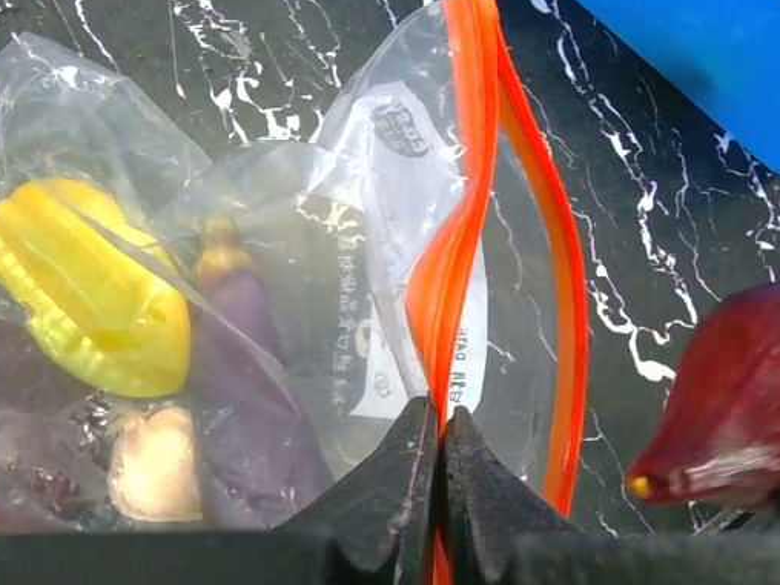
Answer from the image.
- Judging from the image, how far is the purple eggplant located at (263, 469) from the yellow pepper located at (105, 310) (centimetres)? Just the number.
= 9.1
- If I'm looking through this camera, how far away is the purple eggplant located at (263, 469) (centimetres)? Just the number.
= 28.0
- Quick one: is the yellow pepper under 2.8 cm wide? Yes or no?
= No
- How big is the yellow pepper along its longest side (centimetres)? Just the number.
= 10.4
